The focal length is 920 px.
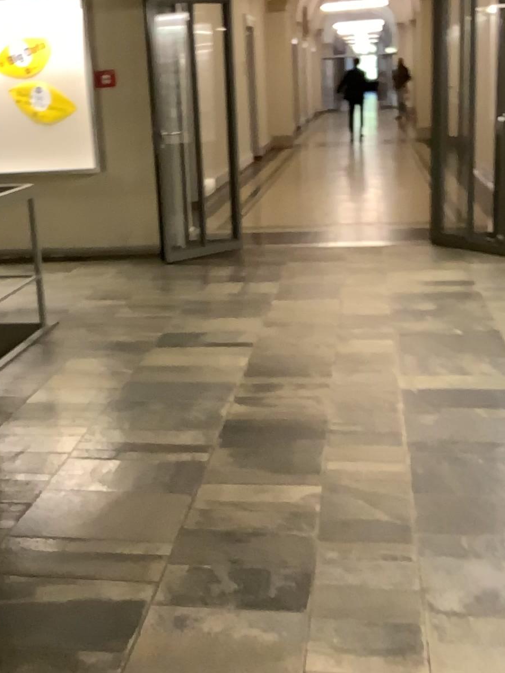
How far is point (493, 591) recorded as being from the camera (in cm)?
264

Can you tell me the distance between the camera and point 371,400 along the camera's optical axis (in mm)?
4146

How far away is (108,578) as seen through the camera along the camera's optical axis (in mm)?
2755

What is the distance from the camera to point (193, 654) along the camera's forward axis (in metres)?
2.38

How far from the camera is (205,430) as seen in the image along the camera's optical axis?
12.7 feet

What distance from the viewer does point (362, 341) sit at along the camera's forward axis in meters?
4.99

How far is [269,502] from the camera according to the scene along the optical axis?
127 inches

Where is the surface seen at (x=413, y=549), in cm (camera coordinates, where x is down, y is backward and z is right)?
(65, -287, 49)

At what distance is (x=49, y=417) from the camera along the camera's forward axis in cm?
413

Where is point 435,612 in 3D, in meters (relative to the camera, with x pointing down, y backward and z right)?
(0.74, -2.54, 0.49)

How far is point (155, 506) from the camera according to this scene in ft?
10.5
